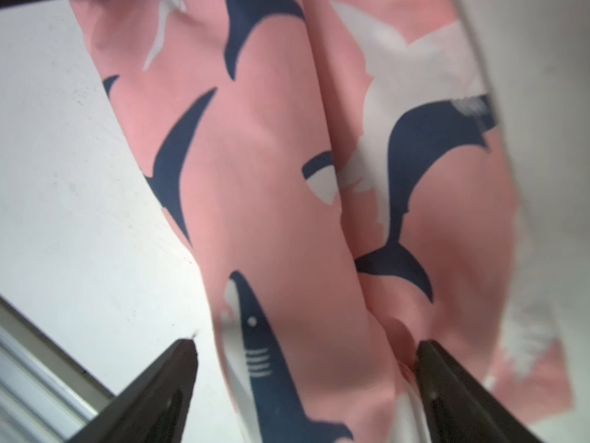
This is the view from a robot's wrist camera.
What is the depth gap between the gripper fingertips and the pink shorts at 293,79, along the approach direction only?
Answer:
approximately 1.8 inches
